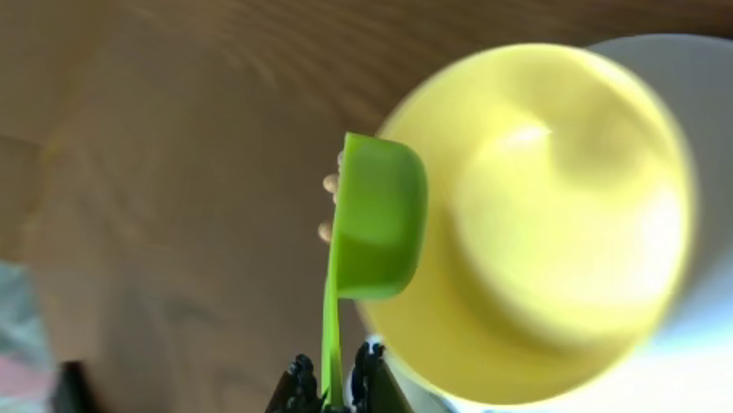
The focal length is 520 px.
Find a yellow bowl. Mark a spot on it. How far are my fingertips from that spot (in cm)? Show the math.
Where the fingertips would meet: at (320, 412), depth ≈ 9.5 cm
Yellow bowl: at (542, 134), depth ≈ 19.9 cm
Forward = object depth - fingertip depth = 19.9 - 9.5 = 10.4 cm
Right of the fingertips ≈ 8.5 cm
Down from the fingertips ≈ -6.8 cm
Total distance = √(forward² + right² + down²) = √(10.4² + 8.5² + (-6.8)²) = 15.1 cm
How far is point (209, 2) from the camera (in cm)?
52.0
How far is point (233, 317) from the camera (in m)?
0.40
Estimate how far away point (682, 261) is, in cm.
12.7
